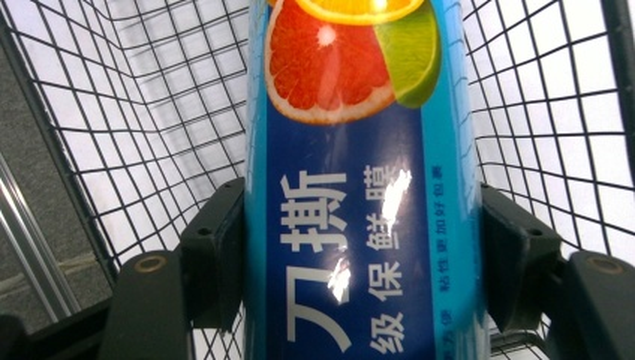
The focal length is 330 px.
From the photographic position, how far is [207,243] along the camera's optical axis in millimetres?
66

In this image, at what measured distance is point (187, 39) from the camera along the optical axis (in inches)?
6.05

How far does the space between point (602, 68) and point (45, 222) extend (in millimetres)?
1087

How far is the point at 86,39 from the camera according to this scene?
0.399ft

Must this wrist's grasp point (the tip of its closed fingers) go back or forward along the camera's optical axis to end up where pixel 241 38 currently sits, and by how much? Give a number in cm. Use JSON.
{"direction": "forward", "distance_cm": 4.1}

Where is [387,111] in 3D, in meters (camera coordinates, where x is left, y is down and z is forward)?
(-0.014, -0.013, 0.063)

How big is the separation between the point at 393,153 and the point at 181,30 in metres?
0.137

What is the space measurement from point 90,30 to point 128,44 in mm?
28

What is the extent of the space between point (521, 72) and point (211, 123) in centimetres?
15.2

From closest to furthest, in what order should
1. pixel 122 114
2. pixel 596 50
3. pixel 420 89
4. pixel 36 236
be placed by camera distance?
1. pixel 420 89
2. pixel 122 114
3. pixel 596 50
4. pixel 36 236

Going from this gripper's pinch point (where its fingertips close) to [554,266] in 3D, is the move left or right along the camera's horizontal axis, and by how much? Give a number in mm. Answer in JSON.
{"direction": "right", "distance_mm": 39}

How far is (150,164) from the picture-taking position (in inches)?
5.56

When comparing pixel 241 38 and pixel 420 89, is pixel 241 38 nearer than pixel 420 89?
No

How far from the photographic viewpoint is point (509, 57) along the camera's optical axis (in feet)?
0.500

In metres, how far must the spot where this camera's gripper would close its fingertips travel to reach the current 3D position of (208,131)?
0.085

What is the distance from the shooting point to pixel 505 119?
0.513ft

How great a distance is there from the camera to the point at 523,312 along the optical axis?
70 mm

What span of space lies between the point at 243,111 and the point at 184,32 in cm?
4.6

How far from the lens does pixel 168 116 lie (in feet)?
0.520

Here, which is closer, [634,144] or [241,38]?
[634,144]

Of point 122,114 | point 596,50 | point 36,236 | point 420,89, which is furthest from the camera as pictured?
point 36,236

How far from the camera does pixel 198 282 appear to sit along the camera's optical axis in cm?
6.9

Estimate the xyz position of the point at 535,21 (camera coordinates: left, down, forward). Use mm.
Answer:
(-103, -74, 151)

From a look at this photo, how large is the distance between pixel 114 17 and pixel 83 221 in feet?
0.361

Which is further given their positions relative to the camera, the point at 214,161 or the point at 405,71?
the point at 214,161

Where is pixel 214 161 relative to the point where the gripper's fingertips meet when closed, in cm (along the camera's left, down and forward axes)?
(6.1, -1.6, 5.0)

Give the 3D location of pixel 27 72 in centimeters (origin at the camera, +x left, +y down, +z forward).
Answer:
(7.8, -2.9, 8.7)
